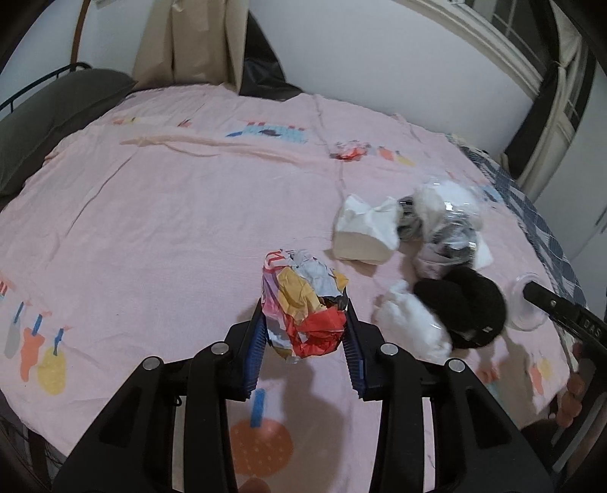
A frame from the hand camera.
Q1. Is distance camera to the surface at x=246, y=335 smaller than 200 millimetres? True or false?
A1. True

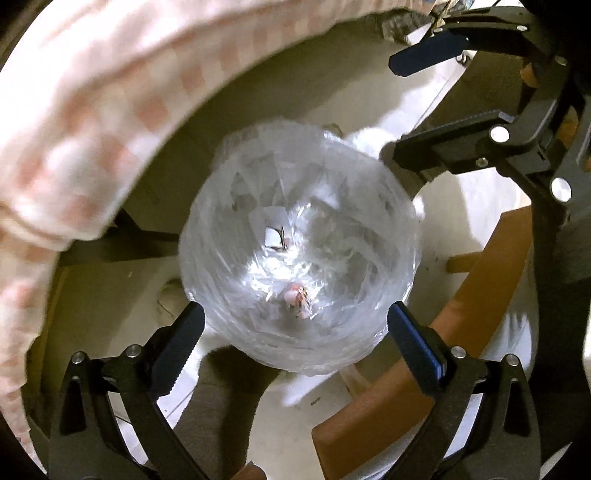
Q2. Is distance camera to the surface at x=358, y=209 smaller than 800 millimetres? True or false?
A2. True

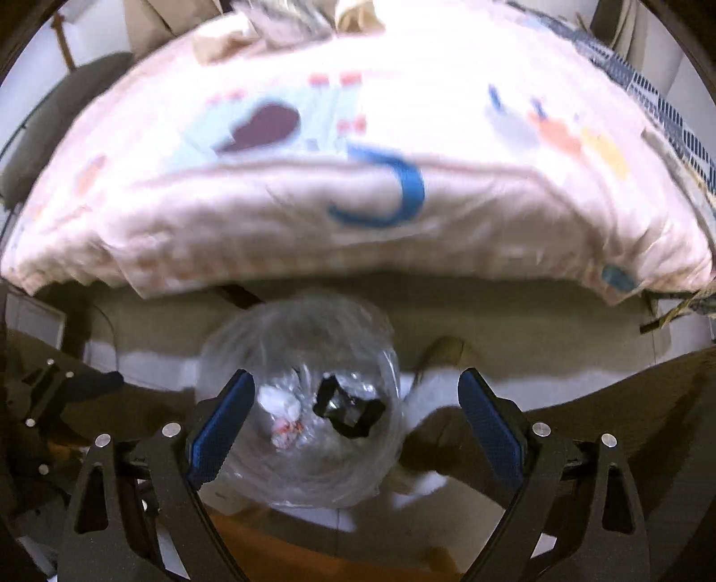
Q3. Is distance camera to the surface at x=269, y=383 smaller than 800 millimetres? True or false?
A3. True

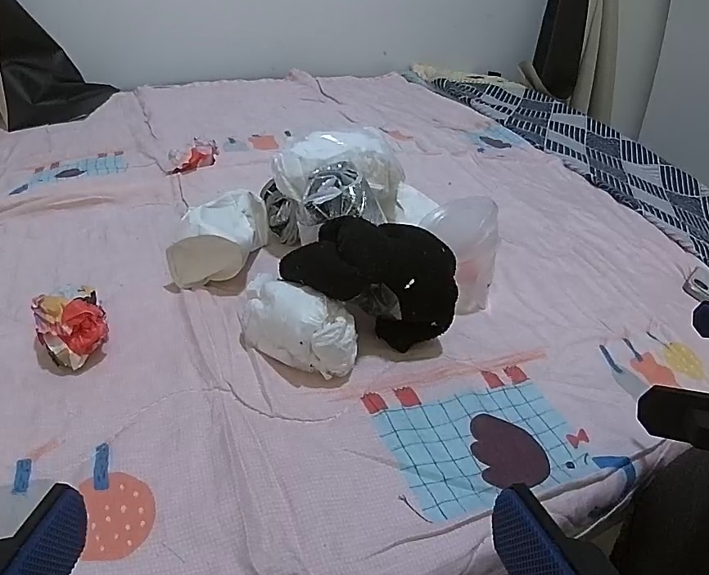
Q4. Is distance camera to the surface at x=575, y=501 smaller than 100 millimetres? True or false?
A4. False

